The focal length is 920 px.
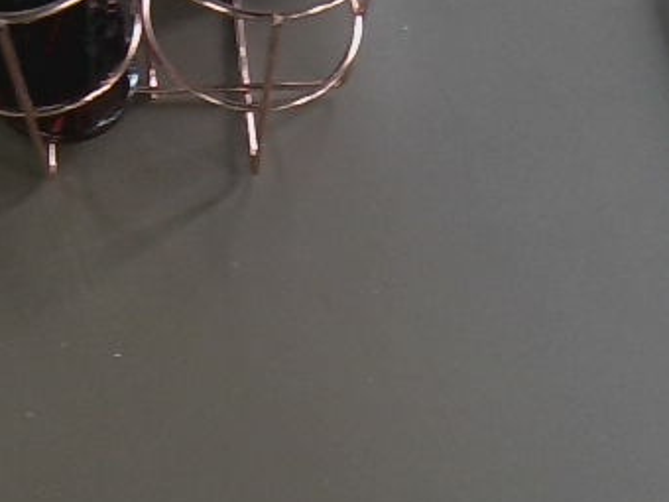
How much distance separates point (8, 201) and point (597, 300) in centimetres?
25.9

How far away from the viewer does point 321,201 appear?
40.7 cm

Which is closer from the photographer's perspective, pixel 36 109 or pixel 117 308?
pixel 36 109

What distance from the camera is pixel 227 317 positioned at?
0.381 m

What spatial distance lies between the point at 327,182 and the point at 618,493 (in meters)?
0.181

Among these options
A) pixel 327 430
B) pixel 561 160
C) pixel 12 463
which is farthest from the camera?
pixel 561 160

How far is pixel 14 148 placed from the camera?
1.289 feet

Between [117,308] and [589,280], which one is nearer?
[117,308]

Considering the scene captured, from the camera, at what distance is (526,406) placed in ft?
1.274

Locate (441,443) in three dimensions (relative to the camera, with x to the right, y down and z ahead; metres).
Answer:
(0.044, 0.080, 0.376)

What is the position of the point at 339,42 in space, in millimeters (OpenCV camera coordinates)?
(2, -98, 439)

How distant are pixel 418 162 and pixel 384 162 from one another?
0.61 inches

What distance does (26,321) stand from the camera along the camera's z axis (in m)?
0.366

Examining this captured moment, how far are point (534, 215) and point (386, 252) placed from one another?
0.072m

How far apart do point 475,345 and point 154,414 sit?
0.139m

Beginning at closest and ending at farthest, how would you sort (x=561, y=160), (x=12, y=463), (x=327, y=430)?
(x=12, y=463) → (x=327, y=430) → (x=561, y=160)

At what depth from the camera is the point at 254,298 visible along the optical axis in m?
0.386

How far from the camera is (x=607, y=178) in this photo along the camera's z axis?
1.429ft

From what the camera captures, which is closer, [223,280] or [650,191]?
[223,280]

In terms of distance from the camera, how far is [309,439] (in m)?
0.368

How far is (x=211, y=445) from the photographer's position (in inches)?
14.18

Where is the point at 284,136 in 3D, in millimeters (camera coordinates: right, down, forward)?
(-23, -51, 416)
